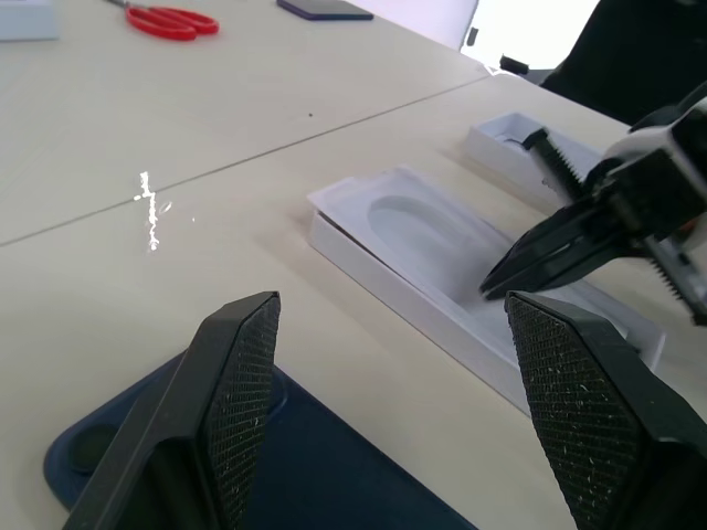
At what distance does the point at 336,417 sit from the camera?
158 millimetres

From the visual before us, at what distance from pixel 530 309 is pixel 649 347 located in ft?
0.588

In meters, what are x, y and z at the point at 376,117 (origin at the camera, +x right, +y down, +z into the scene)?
(0.020, -0.139, 0.401)

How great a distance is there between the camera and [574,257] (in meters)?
0.205

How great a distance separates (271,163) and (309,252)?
89 millimetres

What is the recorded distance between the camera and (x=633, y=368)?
66 mm

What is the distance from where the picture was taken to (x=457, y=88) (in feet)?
1.757

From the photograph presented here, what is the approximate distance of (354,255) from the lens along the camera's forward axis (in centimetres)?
22.4

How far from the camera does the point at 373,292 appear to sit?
8.80 inches

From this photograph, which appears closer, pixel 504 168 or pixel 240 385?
pixel 240 385

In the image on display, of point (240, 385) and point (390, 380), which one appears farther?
point (390, 380)

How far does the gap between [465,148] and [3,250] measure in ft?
1.110

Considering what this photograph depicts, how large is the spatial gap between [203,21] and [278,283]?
37.9cm

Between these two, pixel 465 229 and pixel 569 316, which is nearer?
pixel 569 316

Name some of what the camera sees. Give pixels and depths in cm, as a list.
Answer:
- flat white insert (442, 248): 25.3 cm

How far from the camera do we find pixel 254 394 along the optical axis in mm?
81

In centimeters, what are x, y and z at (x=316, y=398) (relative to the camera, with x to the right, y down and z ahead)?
(-1.5, 5.0, 16.7)

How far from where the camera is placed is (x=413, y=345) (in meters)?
0.208
